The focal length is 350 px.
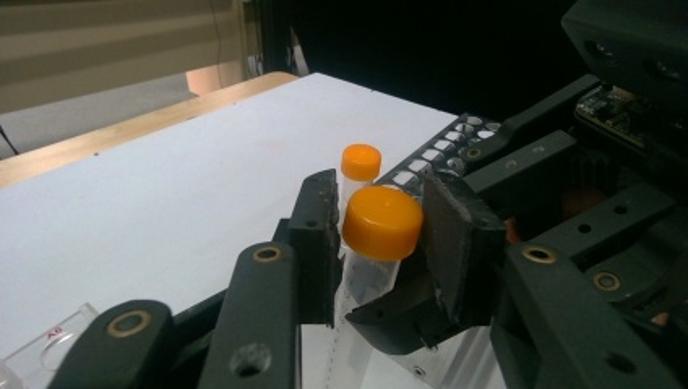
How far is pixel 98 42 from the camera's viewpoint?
1318 millimetres

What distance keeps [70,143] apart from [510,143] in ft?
1.725

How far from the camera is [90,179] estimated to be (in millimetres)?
362

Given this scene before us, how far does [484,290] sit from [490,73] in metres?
1.081

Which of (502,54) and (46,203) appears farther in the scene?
(502,54)

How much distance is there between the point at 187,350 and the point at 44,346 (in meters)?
0.233

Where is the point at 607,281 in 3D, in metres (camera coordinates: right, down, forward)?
(0.066, 0.022, 0.087)

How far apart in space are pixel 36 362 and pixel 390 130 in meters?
0.418

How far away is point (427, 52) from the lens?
3.675 feet

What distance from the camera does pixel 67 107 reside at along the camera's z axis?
197.4 cm

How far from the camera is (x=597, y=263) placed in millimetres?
94

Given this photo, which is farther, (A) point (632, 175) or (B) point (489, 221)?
(A) point (632, 175)

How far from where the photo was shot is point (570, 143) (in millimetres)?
117

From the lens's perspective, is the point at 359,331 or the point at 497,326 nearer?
the point at 497,326

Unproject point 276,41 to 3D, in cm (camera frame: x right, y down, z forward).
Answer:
(-28.4, -65.0, 149.1)

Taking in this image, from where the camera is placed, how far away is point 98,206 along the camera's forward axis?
32.8 cm

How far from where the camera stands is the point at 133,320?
0.056 metres

